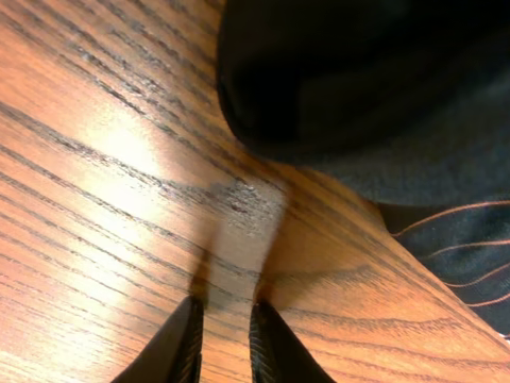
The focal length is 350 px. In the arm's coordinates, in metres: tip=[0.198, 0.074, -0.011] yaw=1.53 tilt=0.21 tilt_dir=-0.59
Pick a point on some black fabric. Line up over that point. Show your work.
Black fabric: pixel (401, 94)
Spot straight below the gripper: (226, 309)
Error right in the picture ≈ 0.028 m
Error up in the picture ≈ 0.065 m
Picture right, in the arm's axes = (cos(yaw), sin(yaw)) = (cos(1.53), sin(1.53)) = (0.041, 0.999)
Picture up, in the arm's axes = (-sin(yaw), cos(yaw)) = (-0.999, 0.041)
Move = error right * picture right + error up * picture up = 0.028 * (0.041, 0.999) + 0.065 * (-0.999, 0.041) = (-0.064, 0.031) m
Goal = tip + move = (0.198, 0.074) + (-0.064, 0.031) = (0.134, 0.105) m
Distance to move = sqrt((-0.064)^2 + 0.031^2) = 0.071 m
Lined up to begin with (within 0.02 m)? 0.071 >= 0.02, so no
